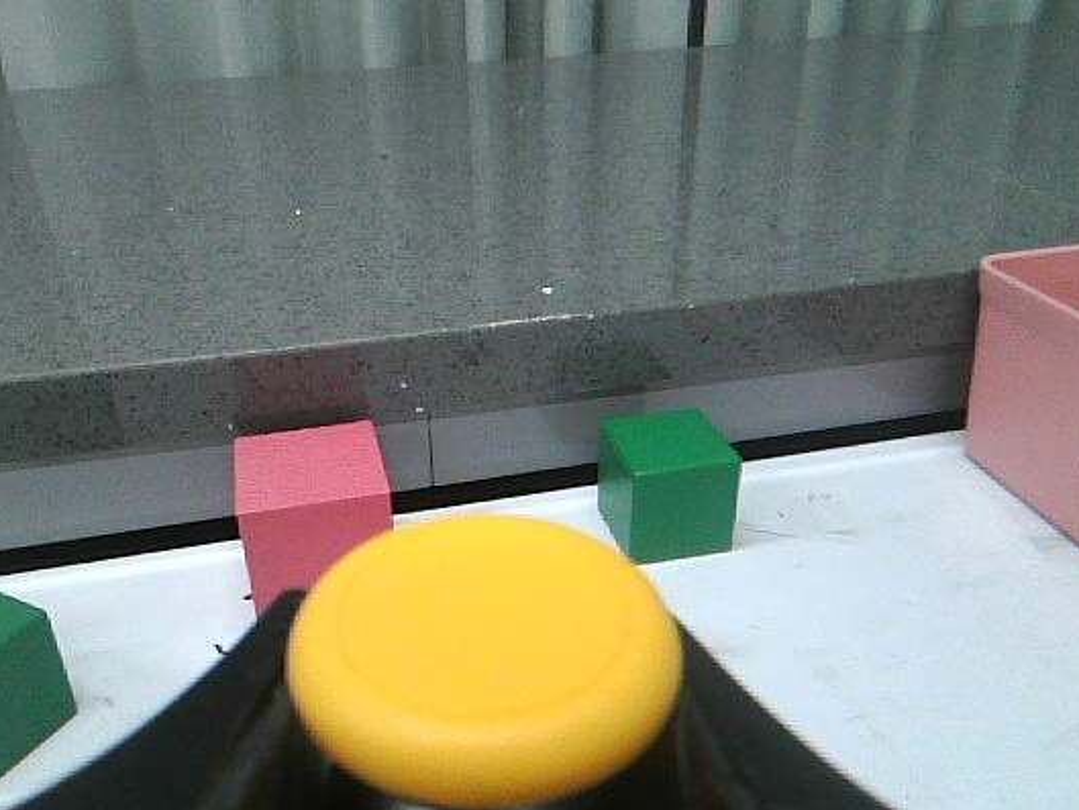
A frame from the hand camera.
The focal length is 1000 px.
Any idea how wide the round yellow-orange cap is? Answer: 3.7 cm
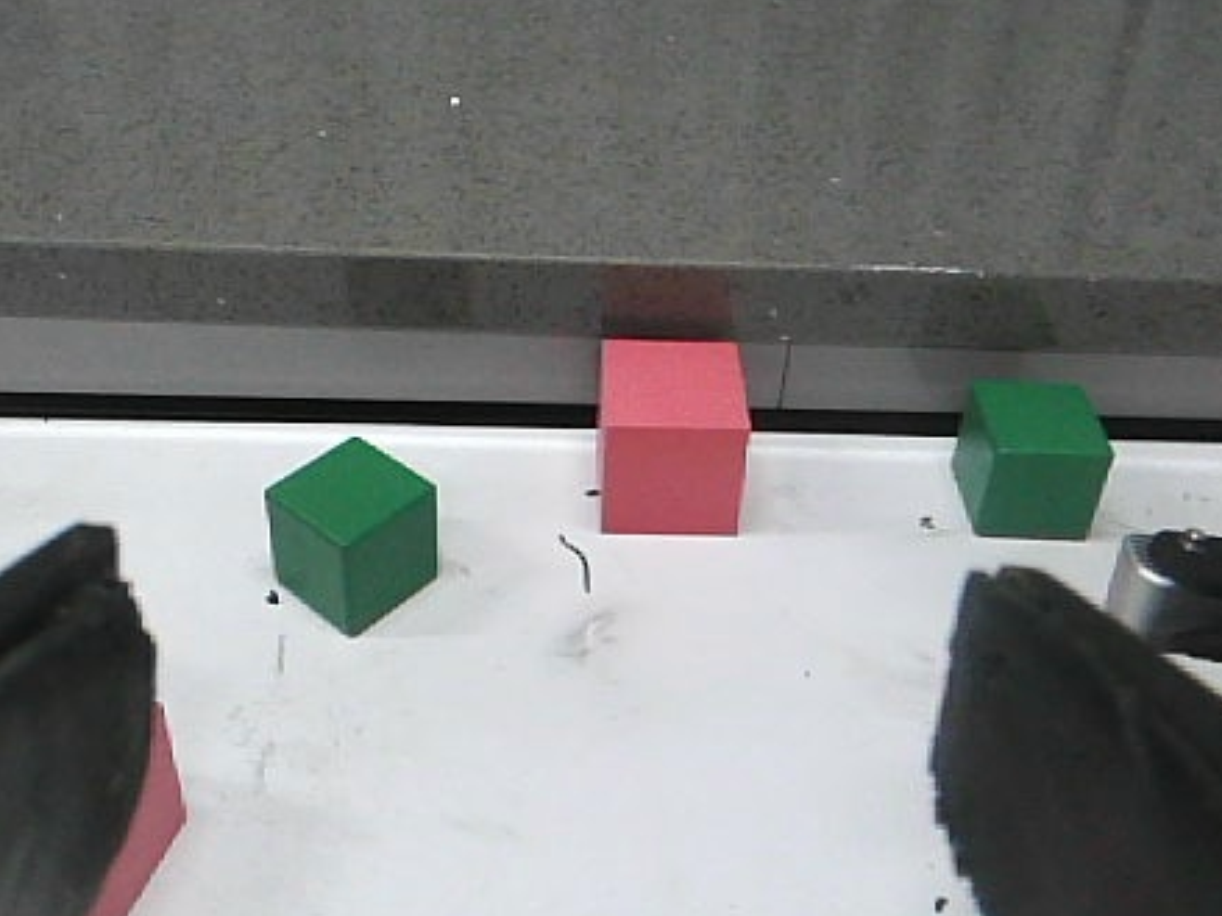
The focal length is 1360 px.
Any idea how wide the red cube located at (675, 430) is? Answer: 5.9 cm
